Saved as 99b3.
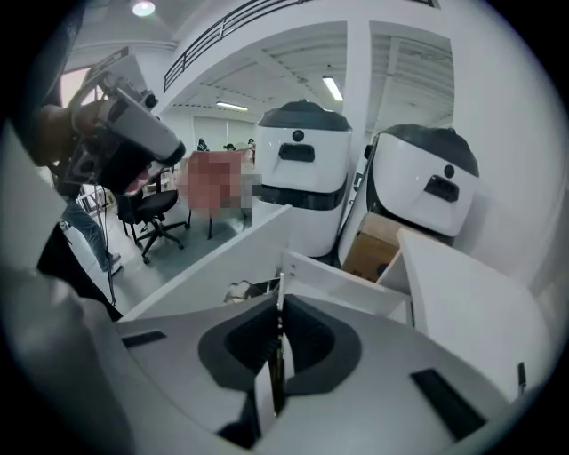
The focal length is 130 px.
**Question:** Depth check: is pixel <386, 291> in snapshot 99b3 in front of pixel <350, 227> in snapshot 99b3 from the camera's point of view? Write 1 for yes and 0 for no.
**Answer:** 1

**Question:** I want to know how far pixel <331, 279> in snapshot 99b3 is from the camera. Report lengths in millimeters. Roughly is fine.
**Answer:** 271 millimeters

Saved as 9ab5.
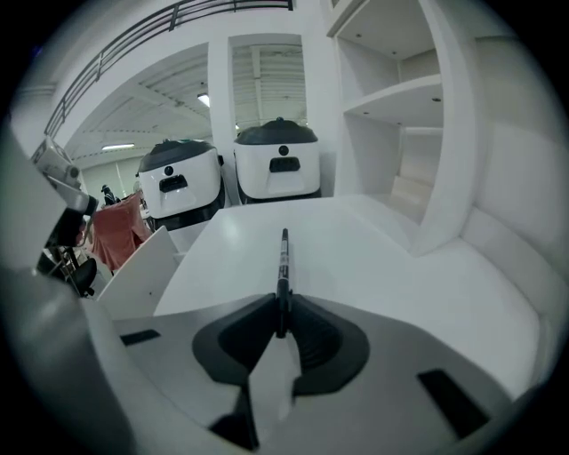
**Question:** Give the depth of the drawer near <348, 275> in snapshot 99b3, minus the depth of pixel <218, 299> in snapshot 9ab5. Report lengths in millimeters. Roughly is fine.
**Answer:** 120 millimeters

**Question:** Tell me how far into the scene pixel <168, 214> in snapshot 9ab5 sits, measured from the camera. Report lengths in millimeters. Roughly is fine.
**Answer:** 654 millimeters

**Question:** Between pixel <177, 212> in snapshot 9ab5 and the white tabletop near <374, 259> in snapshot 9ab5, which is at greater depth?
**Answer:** pixel <177, 212> in snapshot 9ab5

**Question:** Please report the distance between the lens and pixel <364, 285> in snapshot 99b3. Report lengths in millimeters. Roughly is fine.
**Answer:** 233 millimeters

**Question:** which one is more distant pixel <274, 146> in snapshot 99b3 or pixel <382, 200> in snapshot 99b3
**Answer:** pixel <274, 146> in snapshot 99b3

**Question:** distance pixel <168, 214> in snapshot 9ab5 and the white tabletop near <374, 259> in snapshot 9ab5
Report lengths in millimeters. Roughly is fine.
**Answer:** 981 millimeters

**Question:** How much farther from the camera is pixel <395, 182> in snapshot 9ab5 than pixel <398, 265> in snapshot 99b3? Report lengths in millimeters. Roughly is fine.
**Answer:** 179 millimeters

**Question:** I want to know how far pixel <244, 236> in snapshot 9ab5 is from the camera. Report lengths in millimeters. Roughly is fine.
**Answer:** 238 millimeters

